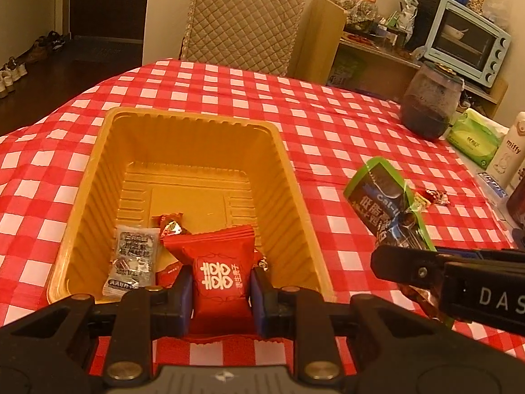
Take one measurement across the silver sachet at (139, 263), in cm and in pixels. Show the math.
Physical size ≈ 3.9 cm
Edges: (113, 260), (155, 266)
Size in pixels = sqrt((155 - 113)^2 + (266 - 260)^2) = 42 px
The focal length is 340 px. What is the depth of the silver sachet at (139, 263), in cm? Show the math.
Depth = focal length * physical size / size in pixels = 340 * 3.9 / 42 = 31.6 cm
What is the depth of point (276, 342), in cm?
27.5
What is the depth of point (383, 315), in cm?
8.4
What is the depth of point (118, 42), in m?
2.907
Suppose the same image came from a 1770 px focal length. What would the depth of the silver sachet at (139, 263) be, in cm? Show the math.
Depth = focal length * physical size / size in pixels = 1770 * 3.9 / 42 = 164.4 cm
